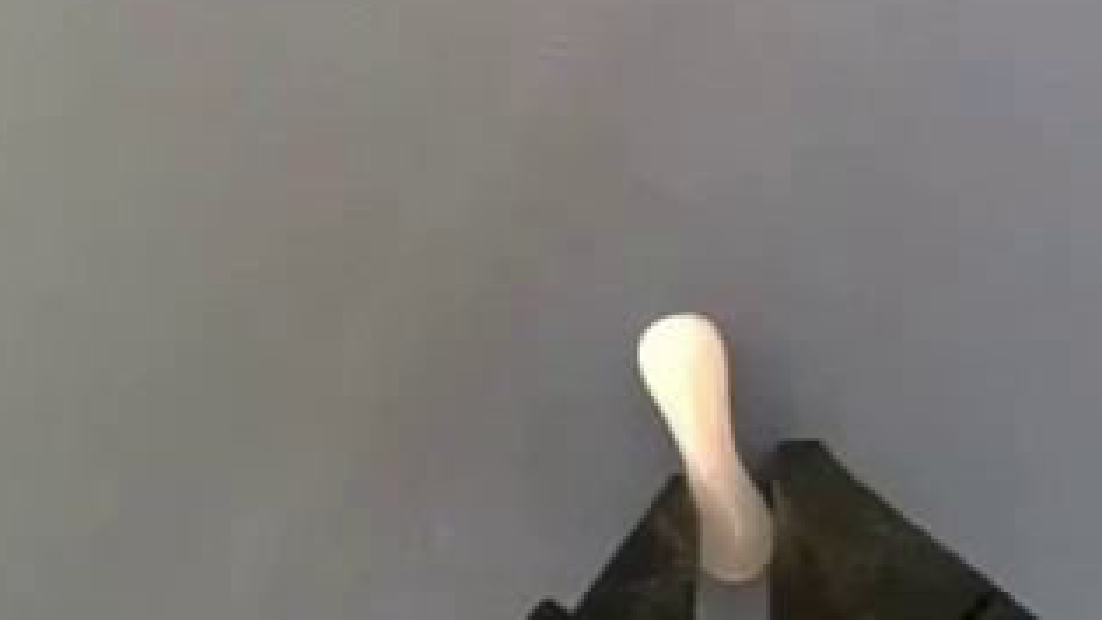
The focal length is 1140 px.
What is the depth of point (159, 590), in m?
0.100
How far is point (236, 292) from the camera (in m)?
0.100
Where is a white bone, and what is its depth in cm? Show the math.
Location: (697, 439)
Edges: (668, 316), (754, 579)
Size in pixels = √((754 - 668)² + (579 - 316)²) = 277 px
Real size ≈ 2.3 cm
Distance = focal length · real size / size in pixels = 1140 · 2.3 / 277 = 9.5 cm
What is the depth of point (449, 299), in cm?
10.0
